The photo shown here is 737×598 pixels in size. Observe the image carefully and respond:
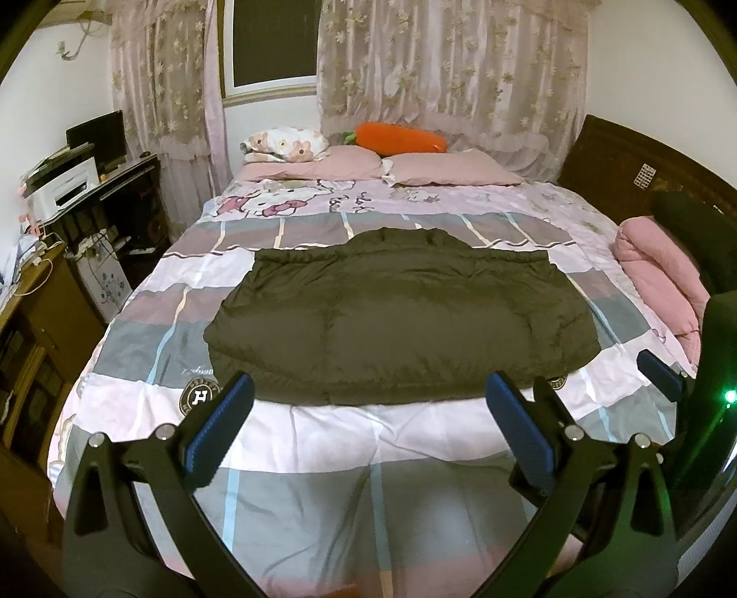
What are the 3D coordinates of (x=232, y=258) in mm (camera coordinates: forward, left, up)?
(646, 342, 88)

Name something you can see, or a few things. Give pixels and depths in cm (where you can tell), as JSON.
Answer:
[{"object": "dark olive puffer jacket", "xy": [400, 317], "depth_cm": 34.9}, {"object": "bed", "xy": [414, 442], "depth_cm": 34.2}, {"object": "orange carrot plush", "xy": [398, 136], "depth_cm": 125.9}, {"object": "floral pillow", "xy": [285, 143], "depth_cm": 105.2}, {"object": "white printer", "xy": [64, 188]}]

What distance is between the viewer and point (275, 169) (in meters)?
1.093

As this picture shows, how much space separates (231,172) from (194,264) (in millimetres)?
1088

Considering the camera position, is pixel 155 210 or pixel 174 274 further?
pixel 155 210

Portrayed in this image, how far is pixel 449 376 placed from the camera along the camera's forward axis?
33.6cm

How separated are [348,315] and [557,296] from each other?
0.336 metres

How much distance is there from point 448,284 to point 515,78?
1541mm

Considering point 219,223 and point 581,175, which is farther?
point 581,175

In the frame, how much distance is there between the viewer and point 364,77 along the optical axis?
1.122 metres

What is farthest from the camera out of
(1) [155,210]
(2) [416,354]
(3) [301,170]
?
(1) [155,210]

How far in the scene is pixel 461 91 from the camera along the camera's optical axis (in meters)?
1.163

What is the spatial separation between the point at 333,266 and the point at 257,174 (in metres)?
0.920

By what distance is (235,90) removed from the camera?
118.2 centimetres

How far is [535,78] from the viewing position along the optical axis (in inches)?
41.22

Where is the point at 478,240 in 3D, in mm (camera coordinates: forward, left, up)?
(758, -313, 153)

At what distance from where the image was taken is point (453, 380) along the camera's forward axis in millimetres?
338

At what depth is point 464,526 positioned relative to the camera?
0.246m
